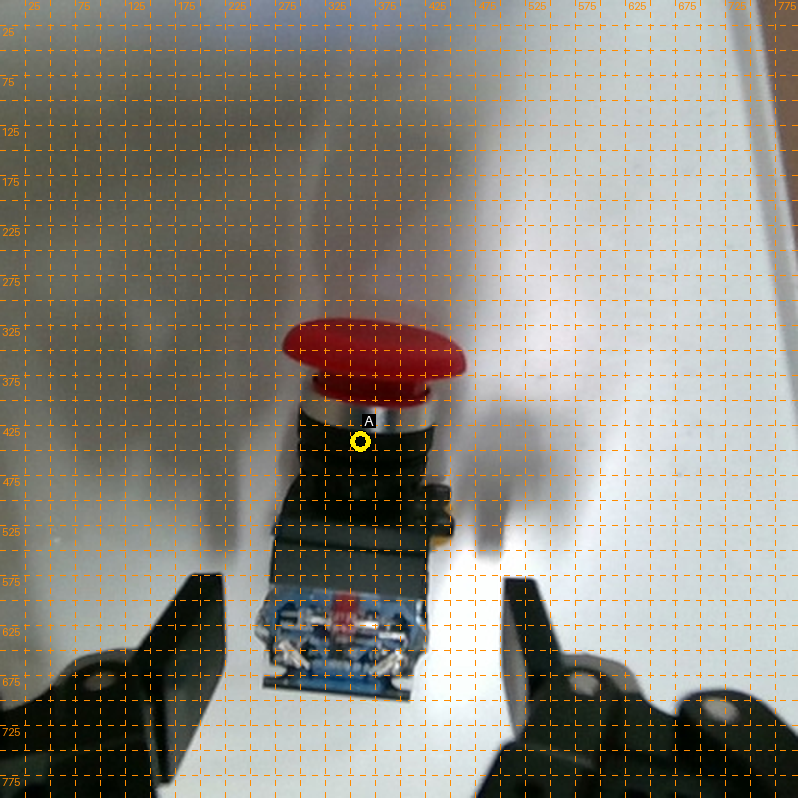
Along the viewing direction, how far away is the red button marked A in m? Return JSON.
{"value_m": 0.154}
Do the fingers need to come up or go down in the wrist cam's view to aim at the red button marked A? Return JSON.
{"value": "up"}
